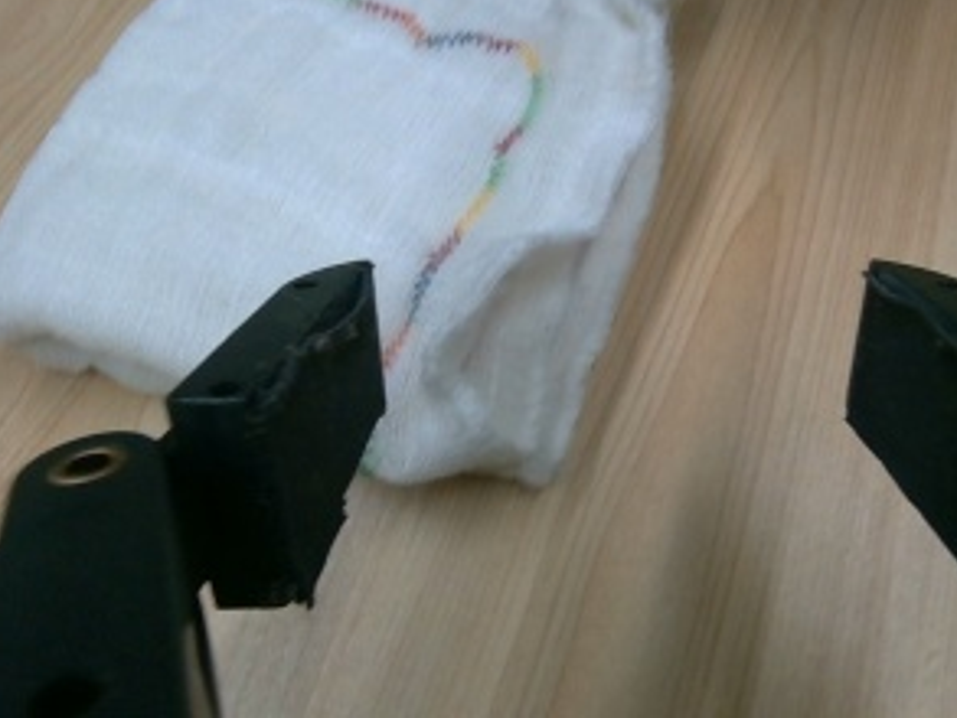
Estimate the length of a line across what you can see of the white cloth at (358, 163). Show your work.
Physical span ≈ 13.1 cm
Edge pixels: (95, 77), (631, 253)
Apparent span = √((631 − 95)² + (253 − 77)²) = 564 px
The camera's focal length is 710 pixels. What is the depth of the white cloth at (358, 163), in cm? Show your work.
Depth = focal length × physical span ÷ apparent span = 710 × 13.1 ÷ 564 = 16.5 cm
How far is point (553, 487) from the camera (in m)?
0.145
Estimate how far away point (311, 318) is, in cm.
8.1
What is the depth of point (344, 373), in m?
0.085
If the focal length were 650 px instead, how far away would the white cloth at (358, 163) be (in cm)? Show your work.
Depth = focal length × physical span ÷ apparent span = 650 × 13.1 ÷ 564 = 15.1 cm
